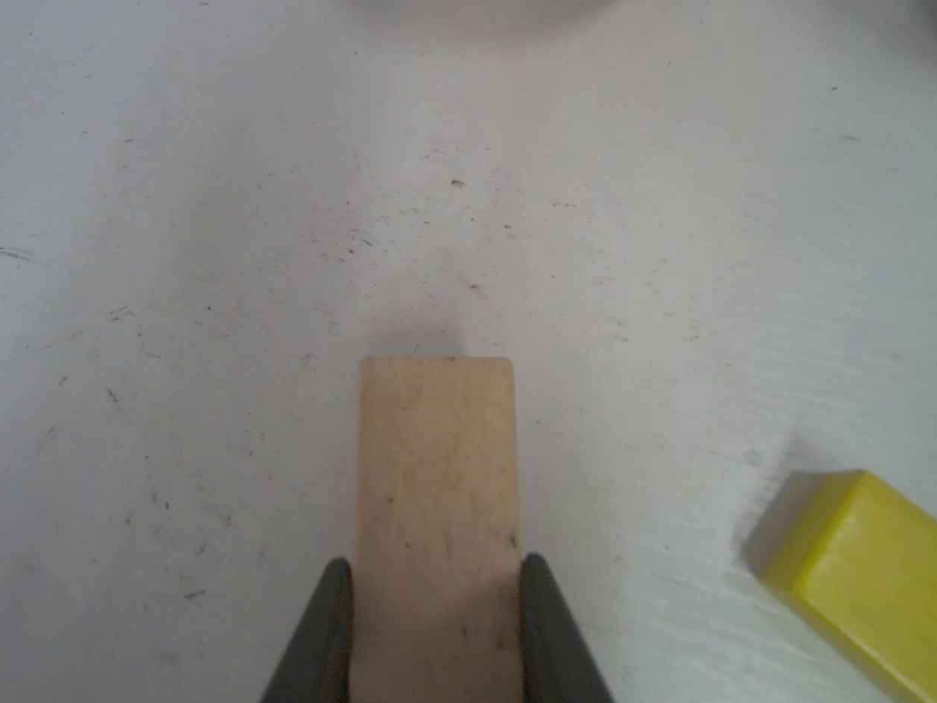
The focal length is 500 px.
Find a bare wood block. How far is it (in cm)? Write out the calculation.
Position in the image: (436, 515)
Endpoints: (356, 532), (516, 532)
Size in pixels = 516 - 356 = 160 px
True size ≈ 2.7 cm
Depth = focal length × true size / size in pixels = 500 × 2.7 / 160 = 8.4 cm
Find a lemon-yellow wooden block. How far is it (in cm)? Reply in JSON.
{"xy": [911, 602], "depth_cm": 9.7}
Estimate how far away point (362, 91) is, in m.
0.169
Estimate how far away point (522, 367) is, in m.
0.132
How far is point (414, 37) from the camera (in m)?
0.173
